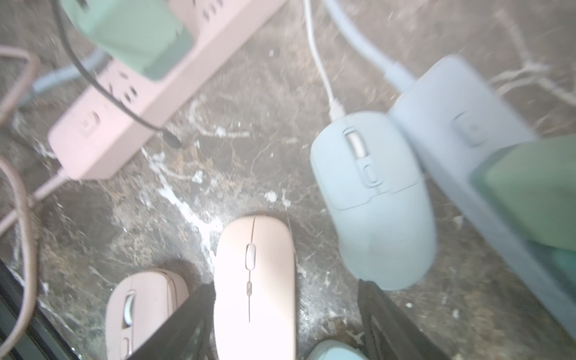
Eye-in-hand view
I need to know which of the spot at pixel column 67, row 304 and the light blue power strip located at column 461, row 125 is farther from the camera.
the spot at pixel column 67, row 304
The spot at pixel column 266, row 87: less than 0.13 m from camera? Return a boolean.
false
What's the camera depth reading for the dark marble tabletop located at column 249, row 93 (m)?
roughly 0.161 m
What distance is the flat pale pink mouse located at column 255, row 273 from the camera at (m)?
roughly 0.133 m
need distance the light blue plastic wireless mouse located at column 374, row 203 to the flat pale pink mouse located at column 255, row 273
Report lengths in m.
roughly 0.086 m
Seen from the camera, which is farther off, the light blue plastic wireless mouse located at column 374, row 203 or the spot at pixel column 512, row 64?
the spot at pixel column 512, row 64
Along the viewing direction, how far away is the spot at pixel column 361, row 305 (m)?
roughly 0.094 m
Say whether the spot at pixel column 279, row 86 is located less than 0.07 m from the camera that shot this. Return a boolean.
false
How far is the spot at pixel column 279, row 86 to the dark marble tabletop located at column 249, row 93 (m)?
roughly 0.025 m
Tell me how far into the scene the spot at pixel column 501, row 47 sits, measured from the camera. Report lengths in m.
roughly 0.135 m
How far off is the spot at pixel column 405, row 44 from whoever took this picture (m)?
roughly 0.144 m
